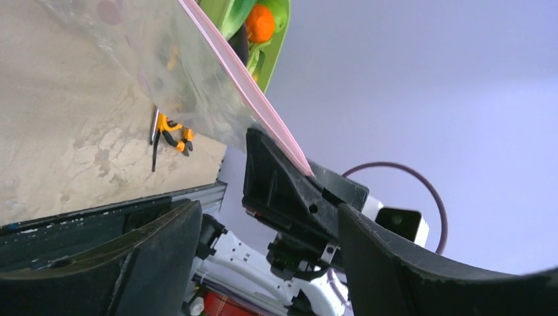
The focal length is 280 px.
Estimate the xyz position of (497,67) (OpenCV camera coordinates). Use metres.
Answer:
(0.535, -0.228, 0.698)

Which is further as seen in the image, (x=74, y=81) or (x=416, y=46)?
(x=416, y=46)

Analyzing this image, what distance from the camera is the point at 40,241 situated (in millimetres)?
381

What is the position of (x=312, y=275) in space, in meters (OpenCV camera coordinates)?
(0.041, 0.158, 0.385)

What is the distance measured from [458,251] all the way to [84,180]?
2.735 ft

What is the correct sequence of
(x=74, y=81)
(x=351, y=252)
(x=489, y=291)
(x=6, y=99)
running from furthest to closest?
(x=74, y=81), (x=6, y=99), (x=351, y=252), (x=489, y=291)

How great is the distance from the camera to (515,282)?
40mm

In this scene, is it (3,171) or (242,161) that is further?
(242,161)

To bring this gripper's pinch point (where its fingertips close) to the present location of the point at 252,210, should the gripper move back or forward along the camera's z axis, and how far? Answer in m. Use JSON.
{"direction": "forward", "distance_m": 0.110}

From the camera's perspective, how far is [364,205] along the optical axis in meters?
0.256

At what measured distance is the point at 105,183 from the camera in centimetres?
45.6

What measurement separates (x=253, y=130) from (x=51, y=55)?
0.955 feet

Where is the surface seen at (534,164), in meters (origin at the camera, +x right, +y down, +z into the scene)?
(0.610, 0.014, 0.679)

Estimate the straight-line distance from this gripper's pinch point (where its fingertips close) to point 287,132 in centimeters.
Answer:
6.5

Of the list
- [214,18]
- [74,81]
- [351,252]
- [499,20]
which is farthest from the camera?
[499,20]

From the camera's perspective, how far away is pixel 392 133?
2.509 ft

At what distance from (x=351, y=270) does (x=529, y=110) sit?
818 mm

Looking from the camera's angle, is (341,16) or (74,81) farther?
(341,16)

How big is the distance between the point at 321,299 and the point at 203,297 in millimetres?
614

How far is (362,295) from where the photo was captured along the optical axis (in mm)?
101

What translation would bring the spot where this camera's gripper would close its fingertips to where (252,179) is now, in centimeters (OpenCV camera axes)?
(-1.9, -0.7, 9.4)

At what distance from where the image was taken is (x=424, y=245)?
25.0 cm

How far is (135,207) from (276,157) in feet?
1.436

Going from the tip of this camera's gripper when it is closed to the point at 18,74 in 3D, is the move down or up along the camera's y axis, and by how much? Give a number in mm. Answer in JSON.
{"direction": "up", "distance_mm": 115}

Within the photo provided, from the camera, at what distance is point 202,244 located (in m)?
0.541

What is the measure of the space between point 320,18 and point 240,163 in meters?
0.485

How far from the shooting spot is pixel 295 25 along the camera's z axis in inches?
32.74
